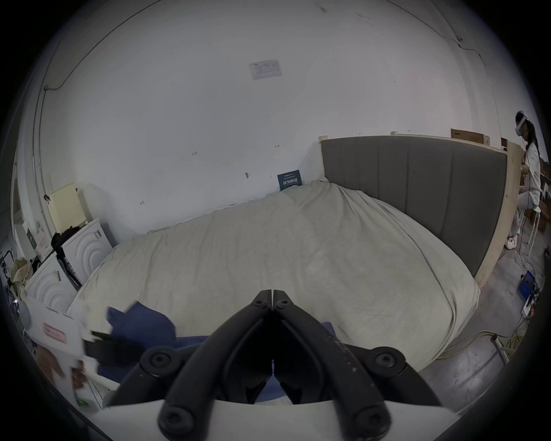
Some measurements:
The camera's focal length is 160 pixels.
(1) is the surface at (x=289, y=106) behind the surface at (x=371, y=178) depth-wise
(yes/no)
Solution: yes
(2) Is the surface at (x=183, y=336) farther from the camera than the surface at (x=207, y=209)? (yes/no)
Solution: no
(3) Of the surface at (x=167, y=159) and the surface at (x=399, y=137), which sits deeper in the scene? Answer in a sentence.
Solution: Of the surface at (x=167, y=159) and the surface at (x=399, y=137), the one sitting further away is the surface at (x=167, y=159).
(4) Measure the surface at (x=336, y=156) to the surface at (x=167, y=159), straight line. Report lengths in cm. Answer in a sentence.
Solution: Between the surface at (x=336, y=156) and the surface at (x=167, y=159), the distance is 121.7 cm.
(5) Checking: how far is the surface at (x=336, y=156) from my camera right now? Report lengths in cm. Answer in a sentence.
Solution: The surface at (x=336, y=156) has a depth from the camera of 87.8 cm.
